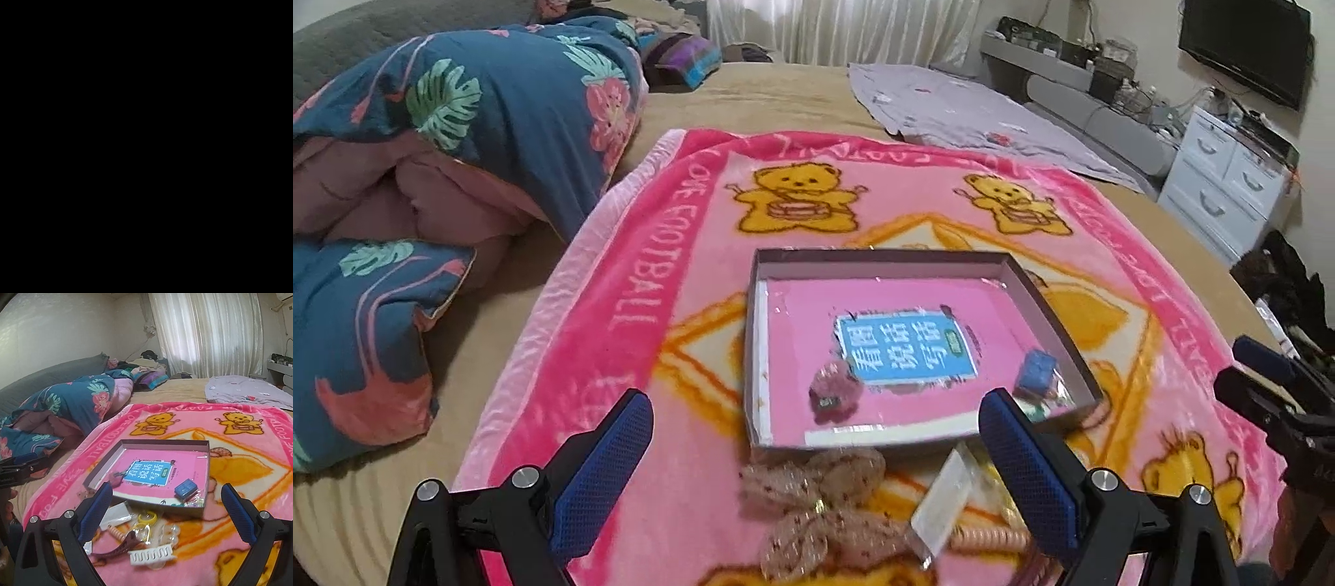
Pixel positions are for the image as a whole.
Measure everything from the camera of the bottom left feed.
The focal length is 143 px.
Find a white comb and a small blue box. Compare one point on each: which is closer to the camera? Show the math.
White comb: pixel (153, 557), depth ≈ 16.6 cm
Small blue box: pixel (185, 489), depth ≈ 28.9 cm
Comparison: 16.6 < 28.9
Answer: white comb
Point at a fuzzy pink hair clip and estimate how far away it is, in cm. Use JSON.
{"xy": [117, 477], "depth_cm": 34.9}
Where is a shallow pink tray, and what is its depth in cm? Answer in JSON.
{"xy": [103, 466], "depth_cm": 40.4}
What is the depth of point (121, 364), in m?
1.91
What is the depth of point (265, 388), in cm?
94.0
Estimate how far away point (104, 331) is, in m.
1.78
